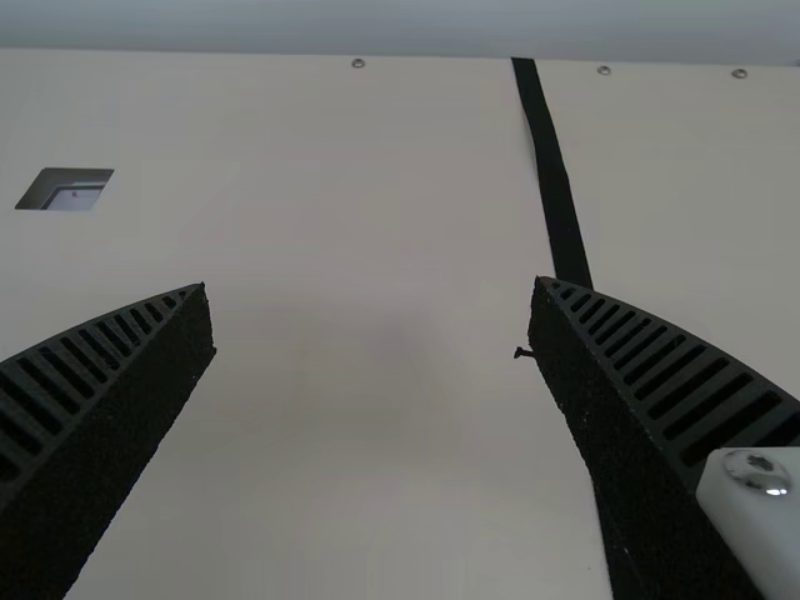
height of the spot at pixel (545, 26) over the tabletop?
0.015 m

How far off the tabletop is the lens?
0.268 m

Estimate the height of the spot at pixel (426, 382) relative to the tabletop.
0.000 m

